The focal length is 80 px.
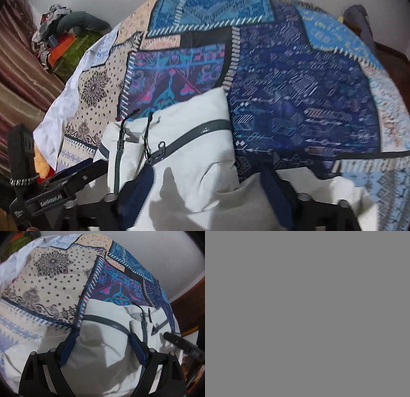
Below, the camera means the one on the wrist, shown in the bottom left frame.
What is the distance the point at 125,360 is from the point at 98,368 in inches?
1.52

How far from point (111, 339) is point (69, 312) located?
0.098 meters

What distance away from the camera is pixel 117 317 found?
0.118 m

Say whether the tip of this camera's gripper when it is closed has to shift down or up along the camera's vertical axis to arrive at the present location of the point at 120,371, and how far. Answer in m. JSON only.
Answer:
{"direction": "down", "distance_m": 0.046}

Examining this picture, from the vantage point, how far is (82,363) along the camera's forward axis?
0.265ft

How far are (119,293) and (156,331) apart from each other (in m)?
0.146

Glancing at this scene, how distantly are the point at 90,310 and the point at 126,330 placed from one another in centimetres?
6.4

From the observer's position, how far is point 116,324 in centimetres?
11.0

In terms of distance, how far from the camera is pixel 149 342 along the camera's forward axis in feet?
0.382

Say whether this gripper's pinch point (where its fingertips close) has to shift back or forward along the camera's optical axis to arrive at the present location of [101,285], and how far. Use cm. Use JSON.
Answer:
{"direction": "forward", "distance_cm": 6.5}

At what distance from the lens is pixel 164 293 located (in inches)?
12.92

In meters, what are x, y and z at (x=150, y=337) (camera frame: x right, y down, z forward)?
(0.088, 0.046, 0.120)

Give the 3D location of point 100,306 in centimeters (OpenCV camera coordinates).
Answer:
(-0.4, -1.2, 12.8)

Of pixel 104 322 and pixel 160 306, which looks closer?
pixel 104 322

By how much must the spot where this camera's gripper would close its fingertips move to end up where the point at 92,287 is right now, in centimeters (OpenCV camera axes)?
(-2.3, -9.8, 5.1)

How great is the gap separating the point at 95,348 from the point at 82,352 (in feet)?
0.058

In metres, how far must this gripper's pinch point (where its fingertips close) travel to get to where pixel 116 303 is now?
0.102

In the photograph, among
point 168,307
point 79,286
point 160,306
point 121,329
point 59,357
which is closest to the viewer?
point 59,357

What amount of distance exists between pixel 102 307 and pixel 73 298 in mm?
72

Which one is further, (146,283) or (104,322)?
(146,283)

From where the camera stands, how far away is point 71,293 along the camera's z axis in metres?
0.155

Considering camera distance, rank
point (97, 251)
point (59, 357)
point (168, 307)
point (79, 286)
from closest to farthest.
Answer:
point (59, 357)
point (79, 286)
point (97, 251)
point (168, 307)

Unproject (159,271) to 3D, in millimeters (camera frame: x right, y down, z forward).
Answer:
(965, -710, 937)

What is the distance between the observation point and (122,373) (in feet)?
0.268

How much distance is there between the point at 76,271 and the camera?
0.166m

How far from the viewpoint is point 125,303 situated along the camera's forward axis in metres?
0.211
